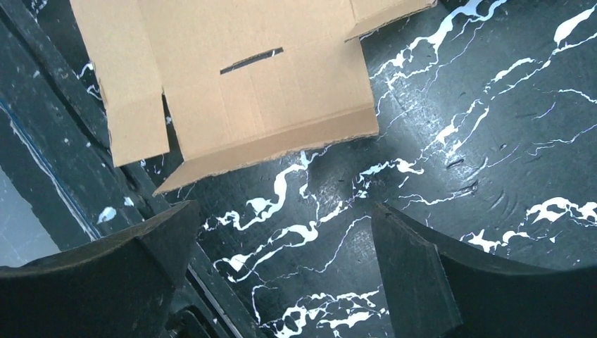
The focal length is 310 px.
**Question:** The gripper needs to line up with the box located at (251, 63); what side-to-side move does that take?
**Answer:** 1.2 inches to the left.

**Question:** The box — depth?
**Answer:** Approximately 10.2 inches.

